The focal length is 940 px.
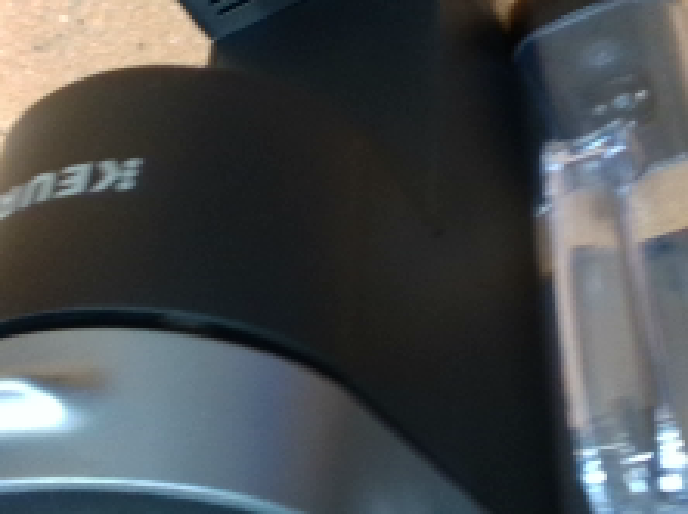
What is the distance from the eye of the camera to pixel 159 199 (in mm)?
218

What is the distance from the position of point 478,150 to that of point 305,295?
165mm

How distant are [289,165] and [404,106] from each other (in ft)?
0.401

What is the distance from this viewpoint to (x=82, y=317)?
19.9cm

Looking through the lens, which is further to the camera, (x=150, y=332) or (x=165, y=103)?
(x=165, y=103)

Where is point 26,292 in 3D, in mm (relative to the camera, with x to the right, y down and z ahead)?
(-69, 8, 206)

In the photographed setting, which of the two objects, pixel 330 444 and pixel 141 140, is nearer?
pixel 330 444

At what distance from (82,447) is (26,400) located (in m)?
0.014

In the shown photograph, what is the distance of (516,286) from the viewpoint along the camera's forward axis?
0.349 meters

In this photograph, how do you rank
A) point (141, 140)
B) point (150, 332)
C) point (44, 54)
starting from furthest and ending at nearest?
point (44, 54) > point (141, 140) > point (150, 332)

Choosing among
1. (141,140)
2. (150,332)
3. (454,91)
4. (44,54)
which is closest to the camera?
(150,332)

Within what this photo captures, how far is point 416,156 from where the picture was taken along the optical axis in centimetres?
33.0

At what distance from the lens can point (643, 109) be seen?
413mm

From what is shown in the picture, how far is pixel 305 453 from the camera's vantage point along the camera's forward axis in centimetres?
19.7

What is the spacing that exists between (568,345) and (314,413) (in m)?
0.112

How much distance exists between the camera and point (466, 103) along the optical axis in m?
0.367

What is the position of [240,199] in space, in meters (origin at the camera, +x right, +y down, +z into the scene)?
(-0.025, -0.014, 0.224)

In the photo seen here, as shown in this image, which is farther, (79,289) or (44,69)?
(44,69)

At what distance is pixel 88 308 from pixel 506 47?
30.3cm

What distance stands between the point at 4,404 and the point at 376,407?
0.277 ft

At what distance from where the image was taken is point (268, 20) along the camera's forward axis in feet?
1.418

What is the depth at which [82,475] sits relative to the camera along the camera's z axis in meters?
0.177

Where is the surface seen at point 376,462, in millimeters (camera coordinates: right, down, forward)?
(7, 47, 217)
